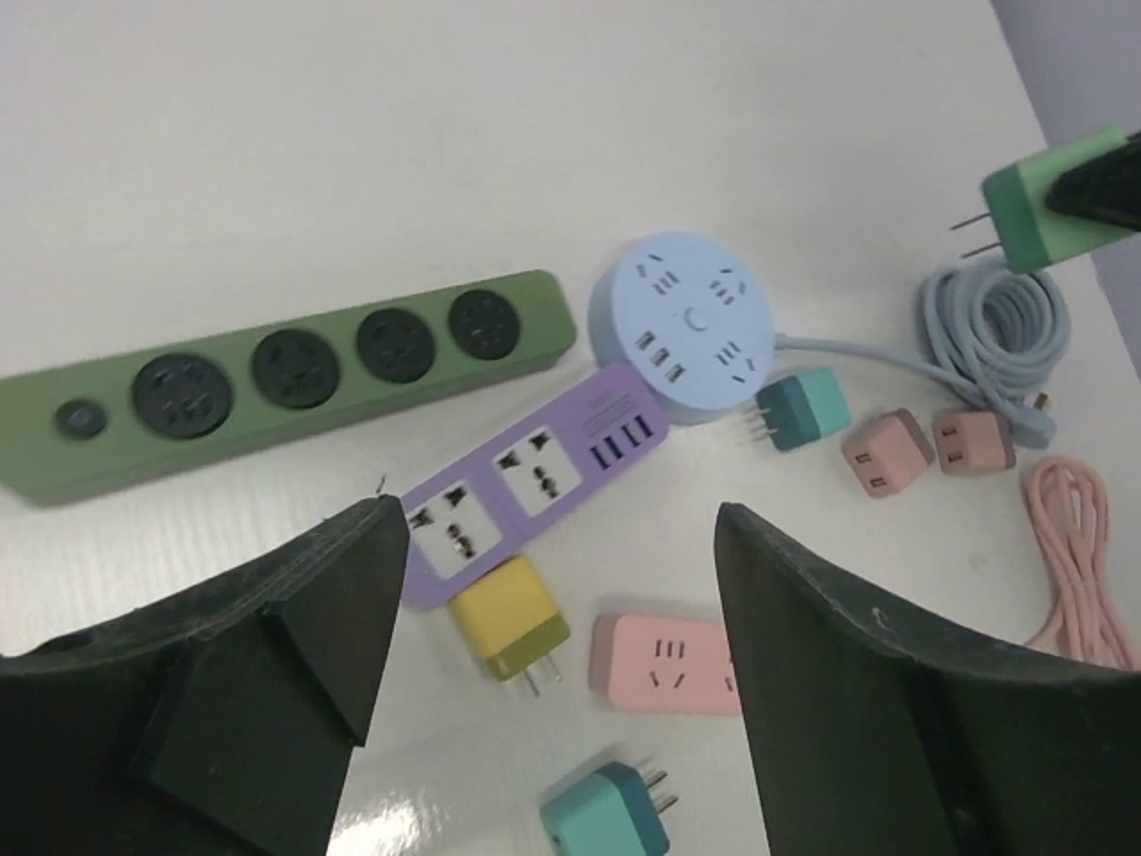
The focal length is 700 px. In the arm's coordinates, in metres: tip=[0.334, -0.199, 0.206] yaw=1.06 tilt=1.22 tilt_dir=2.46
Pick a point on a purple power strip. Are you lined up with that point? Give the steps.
Purple power strip: at (530, 475)
Where the gripper would land if lowered straight down: (397, 580)
Error right in the image ≈ 0.052 m
Error up in the image ≈ 0.049 m
Image right, in the arm's axes = (cos(yaw), sin(yaw)) = (cos(1.06), sin(1.06)) = (0.489, 0.872)
Image up, in the arm's axes = (-sin(yaw), cos(yaw)) = (-0.872, 0.489)
Move = error right × image right + error up × image up = 0.052 × (0.489, 0.872) + 0.049 × (-0.872, 0.489) = (-0.017, 0.069) m
Goal = tip + move = (0.334, -0.199) + (-0.017, 0.069) = (0.317, -0.130) m
Distance to move = √((-0.017)² + 0.069²) = 0.071 m
Lined up (within 0.02 m)? 0.071 ≥ 0.02, so no
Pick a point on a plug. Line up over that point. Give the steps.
Plug: at (1018, 218)
Where the gripper would land if lowered straight down: (397, 580)
Error right in the image ≈ 0.188 m
Error up in the image ≈ 0.127 m
Image right, in the arm's axes = (cos(yaw), sin(yaw)) = (cos(1.06), sin(1.06)) = (0.489, 0.872)
Image up, in the arm's axes = (-sin(yaw), cos(yaw)) = (-0.872, 0.489)
Move = error right × image right + error up × image up = 0.188 × (0.489, 0.872) + 0.127 × (-0.872, 0.489) = (-0.019, 0.226) m
Goal = tip + move = (0.334, -0.199) + (-0.019, 0.226) = (0.315, 0.027) m
Distance to move = √((-0.019)² + 0.226²) = 0.227 m
Lined up to begin with (within 0.02 m)? 0.227 ≥ 0.02, so no
